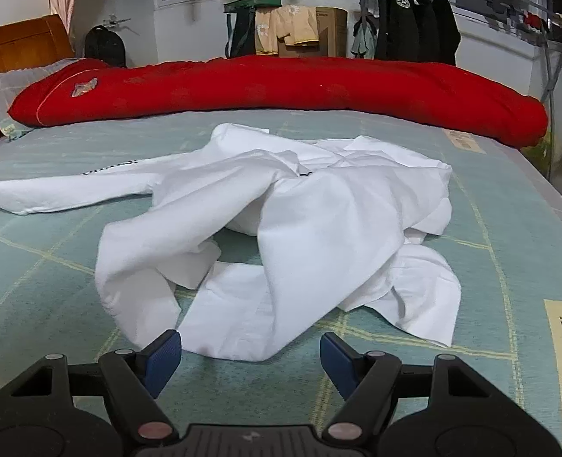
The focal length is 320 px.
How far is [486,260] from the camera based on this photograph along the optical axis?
29.4 centimetres

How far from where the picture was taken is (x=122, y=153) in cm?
55.6

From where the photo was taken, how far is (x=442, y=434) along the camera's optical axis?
0.049 meters

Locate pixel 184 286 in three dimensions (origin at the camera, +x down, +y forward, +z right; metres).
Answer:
(0.046, 0.249, -0.078)

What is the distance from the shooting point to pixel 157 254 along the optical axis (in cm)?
18.7

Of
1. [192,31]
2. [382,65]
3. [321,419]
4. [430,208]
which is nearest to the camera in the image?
[321,419]

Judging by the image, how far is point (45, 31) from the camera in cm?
111.0

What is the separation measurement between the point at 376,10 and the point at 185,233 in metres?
2.121

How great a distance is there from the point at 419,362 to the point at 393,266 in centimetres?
7.4

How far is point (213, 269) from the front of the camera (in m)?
0.268

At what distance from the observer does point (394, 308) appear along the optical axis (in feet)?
0.747

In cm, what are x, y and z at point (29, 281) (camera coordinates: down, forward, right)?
(4.8, 25.7, -26.1)

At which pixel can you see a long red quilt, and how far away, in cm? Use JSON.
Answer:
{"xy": [284, 87], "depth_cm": 72.5}

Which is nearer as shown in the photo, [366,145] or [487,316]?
[487,316]

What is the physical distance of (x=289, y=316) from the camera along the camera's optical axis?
0.599ft

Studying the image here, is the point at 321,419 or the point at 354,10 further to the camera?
the point at 354,10

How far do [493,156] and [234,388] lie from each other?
689 mm

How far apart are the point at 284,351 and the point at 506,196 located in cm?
44.7
